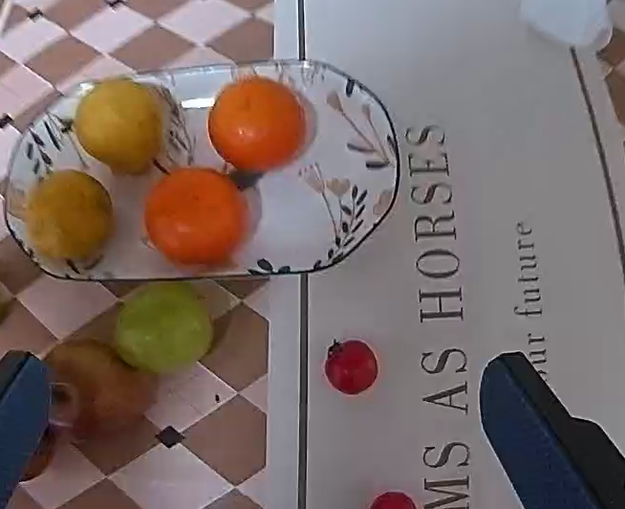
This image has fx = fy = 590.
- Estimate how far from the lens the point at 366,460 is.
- Around 35.3 cm.
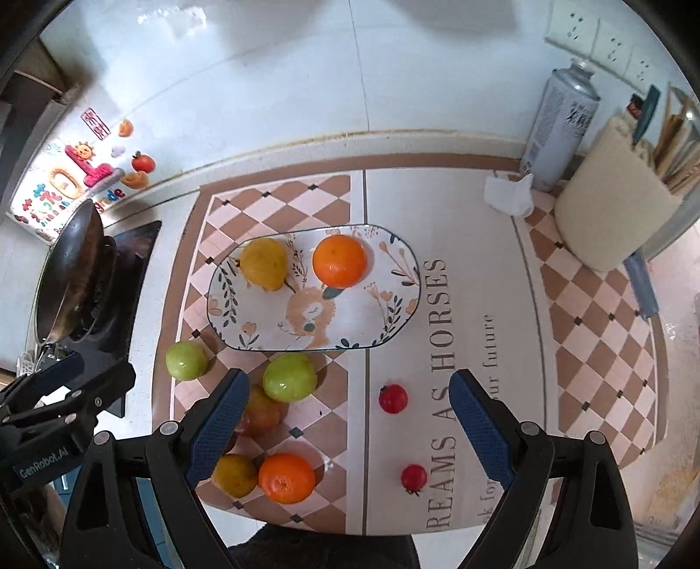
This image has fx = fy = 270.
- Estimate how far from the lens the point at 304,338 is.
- Around 31.8 cm.
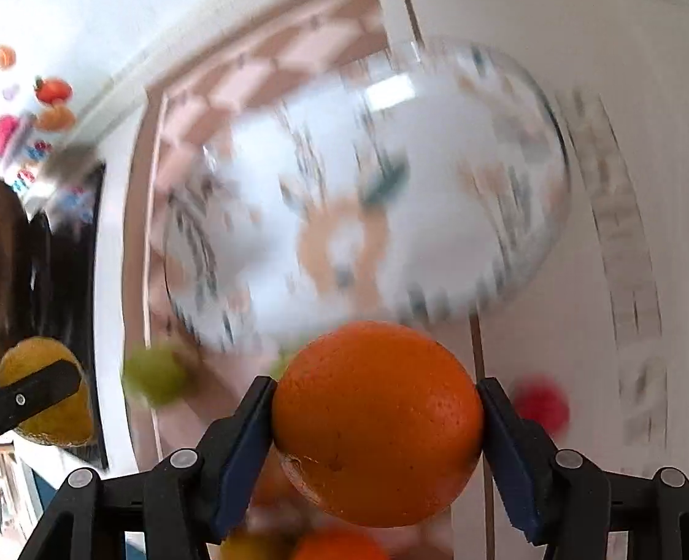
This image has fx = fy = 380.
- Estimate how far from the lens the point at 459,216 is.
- Around 19.5 cm.
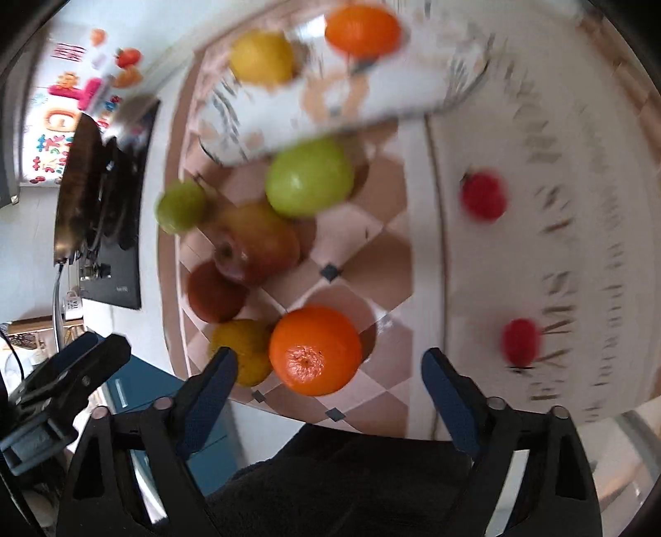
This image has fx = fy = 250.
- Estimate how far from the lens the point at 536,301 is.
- Around 13.4 cm.
